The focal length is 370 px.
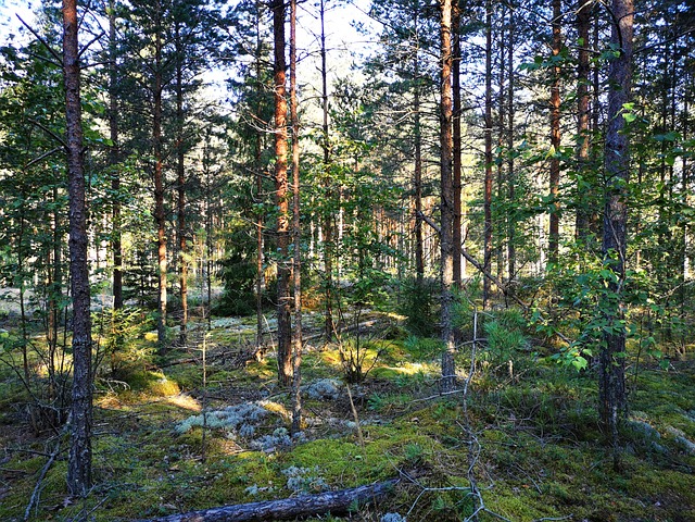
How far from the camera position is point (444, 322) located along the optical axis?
261 inches

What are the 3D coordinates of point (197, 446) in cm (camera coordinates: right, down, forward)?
(-236, 290, 577)

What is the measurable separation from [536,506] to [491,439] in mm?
1308

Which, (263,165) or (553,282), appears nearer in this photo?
(553,282)

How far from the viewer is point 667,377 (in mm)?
8688

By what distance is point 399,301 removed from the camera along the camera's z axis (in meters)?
12.1

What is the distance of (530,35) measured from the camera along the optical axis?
11.1 meters

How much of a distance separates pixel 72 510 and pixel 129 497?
0.54 m

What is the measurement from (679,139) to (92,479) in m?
7.37

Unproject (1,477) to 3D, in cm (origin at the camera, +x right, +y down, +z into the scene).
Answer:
(-475, 298, 506)

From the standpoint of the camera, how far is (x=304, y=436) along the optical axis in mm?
5914

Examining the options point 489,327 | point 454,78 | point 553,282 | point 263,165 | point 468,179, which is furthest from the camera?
point 263,165

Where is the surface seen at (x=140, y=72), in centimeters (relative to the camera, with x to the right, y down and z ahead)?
(-624, -568, 1109)

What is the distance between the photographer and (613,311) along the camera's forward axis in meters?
3.57

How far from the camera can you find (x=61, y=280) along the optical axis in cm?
651

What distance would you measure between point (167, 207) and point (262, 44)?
9330 millimetres

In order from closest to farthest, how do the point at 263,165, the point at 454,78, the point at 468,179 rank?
the point at 454,78 → the point at 468,179 → the point at 263,165

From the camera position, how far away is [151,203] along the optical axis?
433 inches

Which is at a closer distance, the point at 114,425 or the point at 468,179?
the point at 114,425

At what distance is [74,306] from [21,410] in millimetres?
5104

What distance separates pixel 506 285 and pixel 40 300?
9145 millimetres

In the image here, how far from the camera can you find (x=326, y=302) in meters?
10.0

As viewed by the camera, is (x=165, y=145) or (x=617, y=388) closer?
(x=617, y=388)
